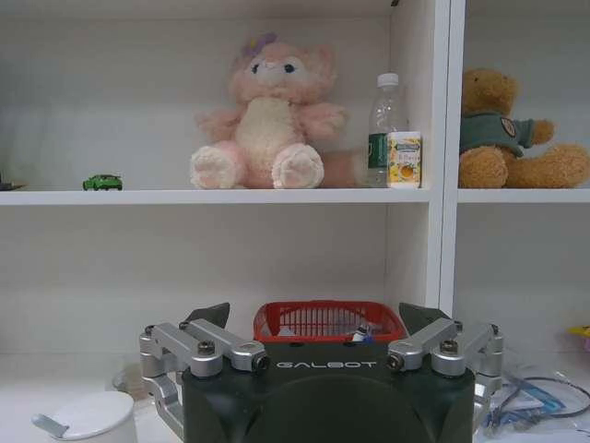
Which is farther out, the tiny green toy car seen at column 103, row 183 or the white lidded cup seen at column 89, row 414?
tiny green toy car
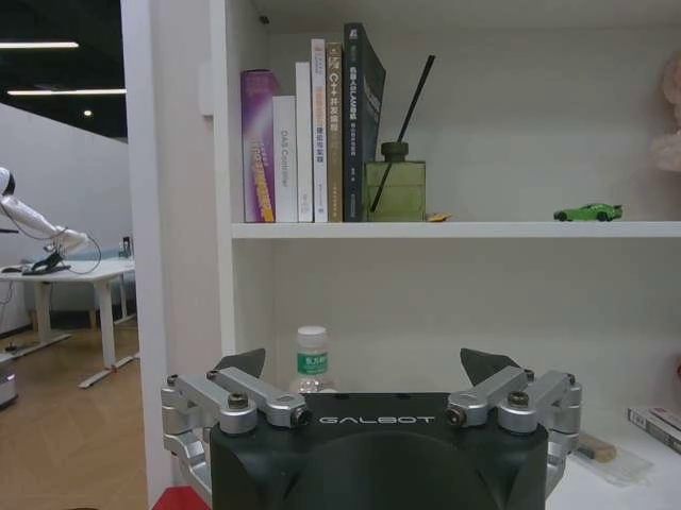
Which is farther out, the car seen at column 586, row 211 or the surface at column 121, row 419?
surface at column 121, row 419
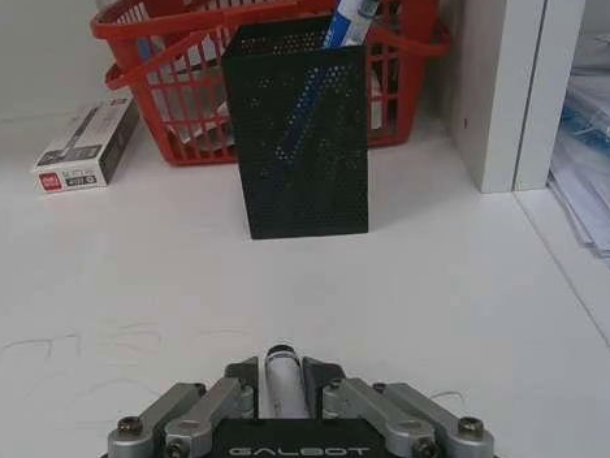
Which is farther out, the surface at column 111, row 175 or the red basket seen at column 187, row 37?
surface at column 111, row 175
